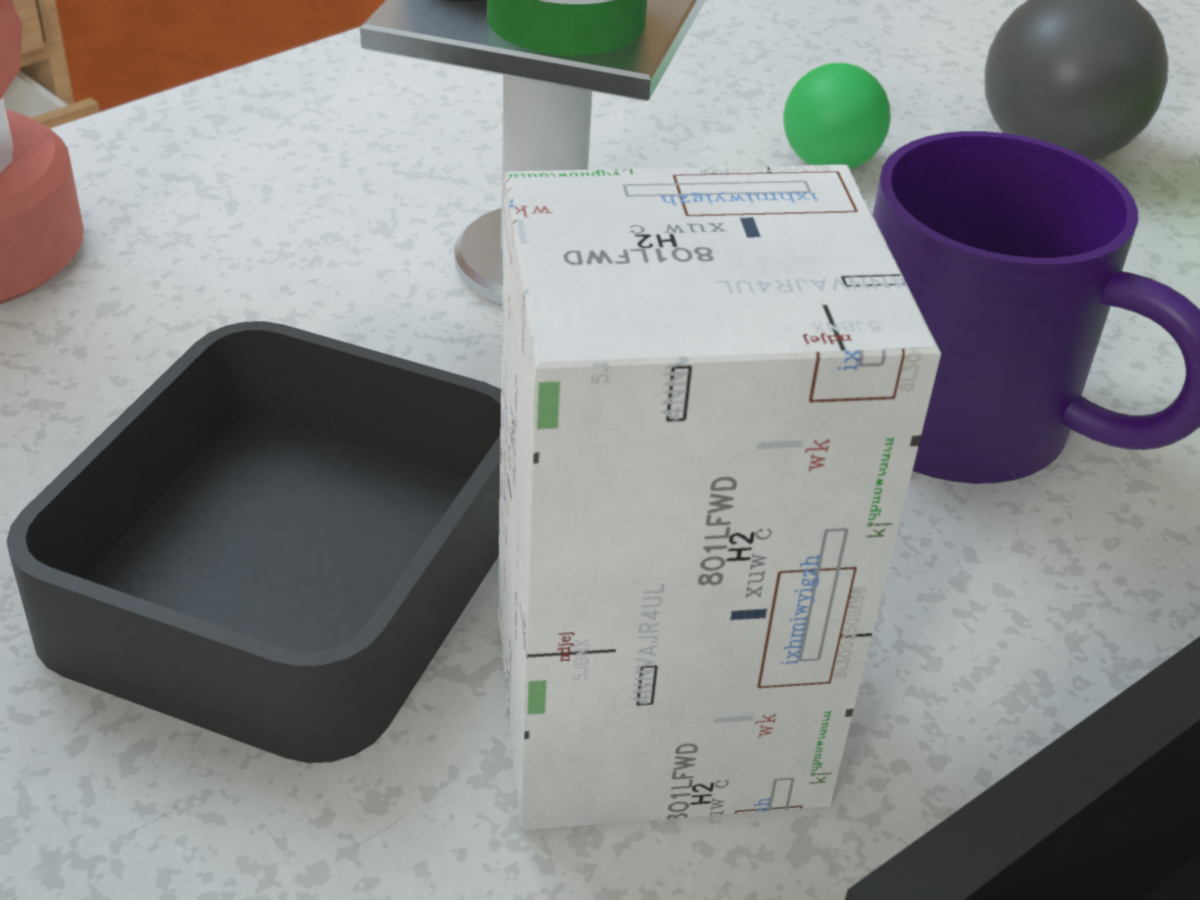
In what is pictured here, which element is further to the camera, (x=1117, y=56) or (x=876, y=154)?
(x=876, y=154)

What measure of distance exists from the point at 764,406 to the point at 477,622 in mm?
145

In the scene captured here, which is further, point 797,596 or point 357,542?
point 357,542

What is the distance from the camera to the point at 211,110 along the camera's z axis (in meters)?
0.592

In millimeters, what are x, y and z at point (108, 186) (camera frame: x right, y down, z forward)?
(-175, -94, 546)

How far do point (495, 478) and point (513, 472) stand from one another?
0.071m

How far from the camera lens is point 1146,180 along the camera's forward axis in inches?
23.17

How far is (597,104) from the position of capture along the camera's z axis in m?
0.612

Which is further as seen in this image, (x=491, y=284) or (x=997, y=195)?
(x=491, y=284)

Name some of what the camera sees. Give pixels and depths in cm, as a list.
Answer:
- tray (268, 539): 40.9 cm

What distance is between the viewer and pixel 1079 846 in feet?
0.916

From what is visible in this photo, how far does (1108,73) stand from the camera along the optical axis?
0.548 metres

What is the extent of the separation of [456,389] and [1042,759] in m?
0.198

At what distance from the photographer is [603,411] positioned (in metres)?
0.269

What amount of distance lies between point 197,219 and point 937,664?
0.980 feet

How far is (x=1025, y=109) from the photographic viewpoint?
56.3 centimetres

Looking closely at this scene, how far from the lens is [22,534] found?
0.362 metres

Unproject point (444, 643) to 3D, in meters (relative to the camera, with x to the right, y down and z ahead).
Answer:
(-0.039, 0.049, 0.388)
